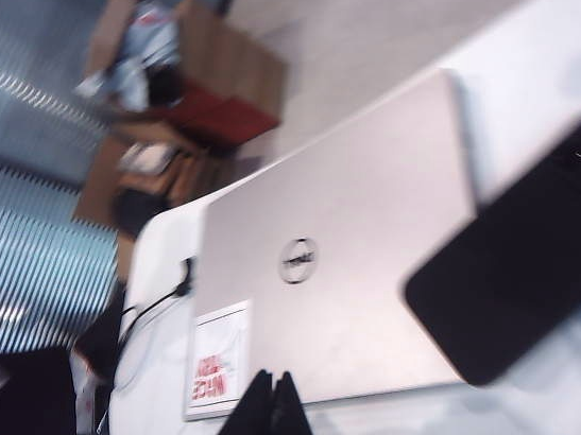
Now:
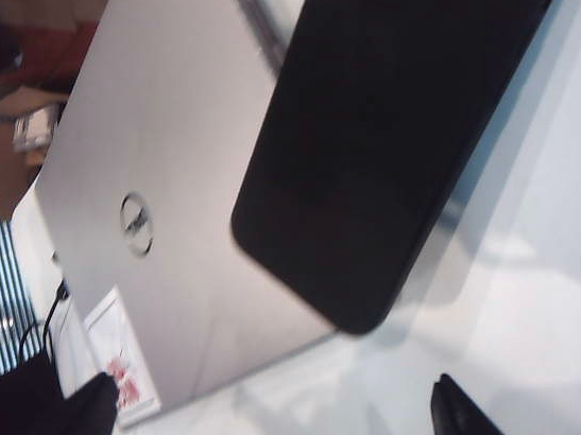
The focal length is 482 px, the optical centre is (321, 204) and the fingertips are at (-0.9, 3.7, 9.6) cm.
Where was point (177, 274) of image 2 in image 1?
[320, 306]
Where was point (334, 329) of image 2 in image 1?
[457, 376]
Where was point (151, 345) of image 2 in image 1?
[261, 353]
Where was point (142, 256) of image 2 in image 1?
[291, 284]
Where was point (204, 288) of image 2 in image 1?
[340, 323]
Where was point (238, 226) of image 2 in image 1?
[411, 285]
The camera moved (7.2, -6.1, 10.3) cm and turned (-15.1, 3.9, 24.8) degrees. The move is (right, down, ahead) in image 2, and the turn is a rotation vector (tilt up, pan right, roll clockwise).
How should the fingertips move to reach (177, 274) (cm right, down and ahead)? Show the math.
Same point in image 1: (320, 306)
Lens distortion: small
With the camera's turn undone = (320, 306) rotated by (15.1, -3.9, -24.8) degrees = (304, 179)
Shift in x = 304 − 177 = 127 px
Pixels from centre = 304 − 321 = -17 px
Depth = (focal length × move right − pixels from centre × move ahead) ÷ shift = (482 × 7.2 − (-17) × 10.3) ÷ 127 = (3470.4 − (-175.1)) ÷ 127 = 3645.5 ÷ 127 = 28.7 cm
Right of the camera = (x − centre x) × depth ÷ focal length = (177 − 321) × 28.7 ÷ 482 = -8.6 cm
Down from the camera = (y − centre y) × depth ÷ focal length = (274 − 204) × 28.7 ÷ 482 = 4.2 cm
From the fingertips = (right, down, depth) − fingertips = (-8.6, 4.2, 28.7) − (-0.9, 3.7, 9.6) = (-7.7, 0.5, 19.1) cm
Between the fingers? no
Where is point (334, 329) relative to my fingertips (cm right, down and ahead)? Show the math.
Same point in image 1: (457, 376)
Lens distortion: small
With the camera's turn undone = (457, 376) rotated by (15.1, -3.9, -24.8) degrees = (448, 184)
Shift in y = 184 − 329 = -145 px
Pixels from centre = 184 − 204 = -20 px
Depth = (focal length × move down − pixels from centre × move ahead) ÷ shift = (482 × (-6.1) − (-20) × 10.3) ÷ (-145) = (-2940.2 − (-206)) ÷ (-145) = -2734.2 ÷ (-145) = 18.9 cm
Right of the camera = (x − centre x) × depth ÷ focal length = (334 − 321) × 18.9 ÷ 482 = 0.5 cm
Down from the camera = (y − centre y) × depth ÷ focal length = (329 − 204) × 18.9 ÷ 482 = 4.9 cm
From the fingertips = (right, down, depth) − fingertips = (0.5, 4.9, 18.9) − (-0.9, 3.7, 9.6) = (1.4, 1.2, 9.3) cm
Between the fingers? no
